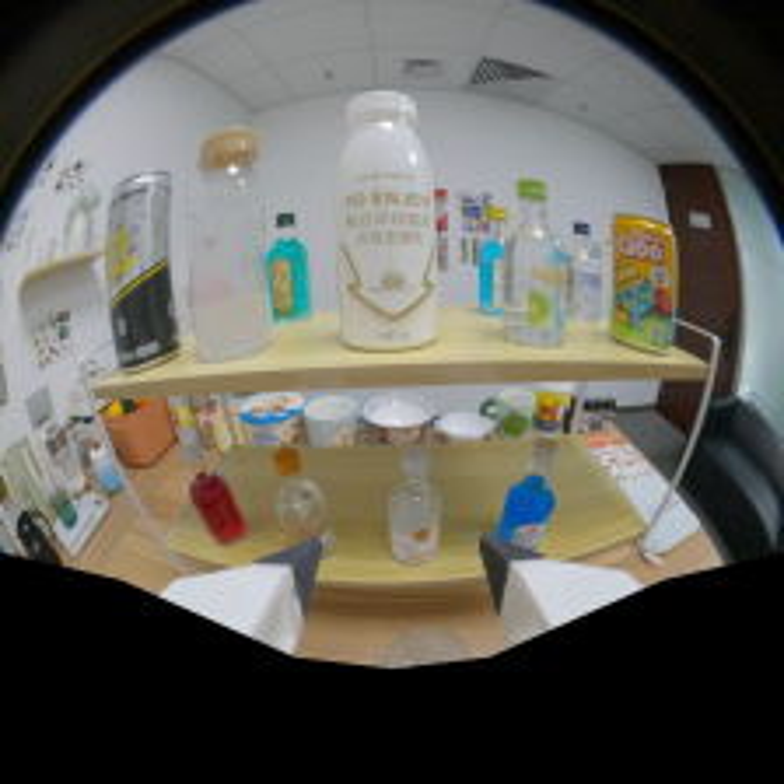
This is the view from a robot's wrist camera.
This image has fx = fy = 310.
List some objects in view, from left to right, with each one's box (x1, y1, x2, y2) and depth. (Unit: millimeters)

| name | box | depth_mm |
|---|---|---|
| orange box | [102, 399, 175, 469] | 530 |
| red liquid bottle | [189, 472, 245, 542] | 206 |
| clear bottle | [189, 126, 273, 360] | 144 |
| blue liquid bottle | [266, 214, 312, 322] | 231 |
| clear bottle | [273, 448, 336, 556] | 198 |
| white cup | [304, 396, 360, 448] | 587 |
| white yogurt bottle | [336, 91, 438, 350] | 112 |
| white bowl | [360, 392, 434, 444] | 647 |
| clear bottle | [388, 444, 441, 564] | 193 |
| white bowl | [434, 413, 494, 441] | 666 |
| clear bottle | [480, 206, 508, 315] | 228 |
| clear bottle | [497, 438, 556, 550] | 194 |
| clear bottle | [504, 178, 567, 346] | 133 |
| clear bottle | [570, 224, 602, 322] | 221 |

